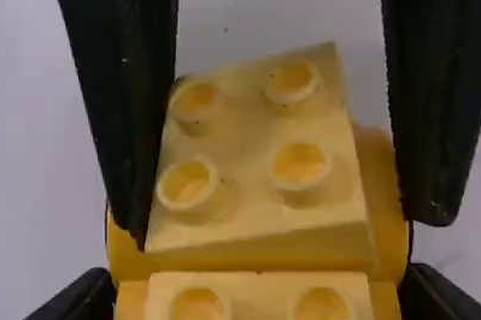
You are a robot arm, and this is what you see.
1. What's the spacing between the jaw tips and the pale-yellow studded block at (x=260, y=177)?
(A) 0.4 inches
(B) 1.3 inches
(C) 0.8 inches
B
